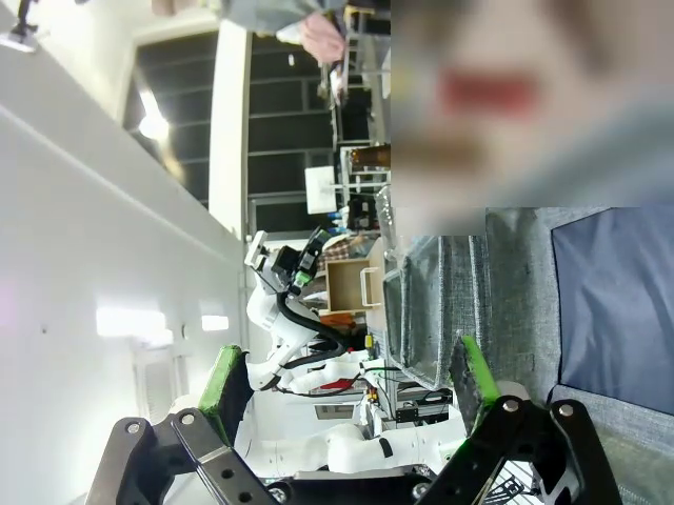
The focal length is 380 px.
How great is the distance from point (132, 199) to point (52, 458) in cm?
201.3

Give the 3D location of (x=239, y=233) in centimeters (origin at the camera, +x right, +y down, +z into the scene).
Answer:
(-142.4, -39.7, 543.7)

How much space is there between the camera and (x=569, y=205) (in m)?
0.312

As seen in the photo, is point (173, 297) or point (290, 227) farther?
point (290, 227)

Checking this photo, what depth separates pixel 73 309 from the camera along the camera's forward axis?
1.976m

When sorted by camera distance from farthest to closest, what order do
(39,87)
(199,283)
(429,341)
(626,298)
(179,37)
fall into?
(179,37) > (199,283) > (39,87) > (429,341) > (626,298)

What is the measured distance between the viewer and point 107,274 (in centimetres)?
238.5

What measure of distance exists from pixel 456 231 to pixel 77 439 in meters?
2.463

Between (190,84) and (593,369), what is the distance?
6.131 metres

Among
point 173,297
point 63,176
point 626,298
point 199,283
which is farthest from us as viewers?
point 199,283

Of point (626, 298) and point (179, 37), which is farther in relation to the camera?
point (179, 37)

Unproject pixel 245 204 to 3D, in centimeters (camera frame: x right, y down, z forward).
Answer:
(-140.0, -85.0, 569.7)

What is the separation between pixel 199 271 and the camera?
4134mm

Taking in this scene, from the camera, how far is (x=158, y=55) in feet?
16.461

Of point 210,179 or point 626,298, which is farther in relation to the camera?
point 210,179

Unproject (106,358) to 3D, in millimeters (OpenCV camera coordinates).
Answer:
(-1597, 677, 2269)

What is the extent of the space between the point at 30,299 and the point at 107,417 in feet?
3.403

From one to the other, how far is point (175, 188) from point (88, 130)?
147.8 centimetres

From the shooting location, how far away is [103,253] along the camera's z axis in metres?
2.354

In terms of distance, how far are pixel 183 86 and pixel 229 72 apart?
2.414 ft

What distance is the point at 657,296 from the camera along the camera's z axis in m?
0.208

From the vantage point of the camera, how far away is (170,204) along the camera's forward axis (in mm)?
3440

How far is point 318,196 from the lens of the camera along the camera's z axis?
5.512m
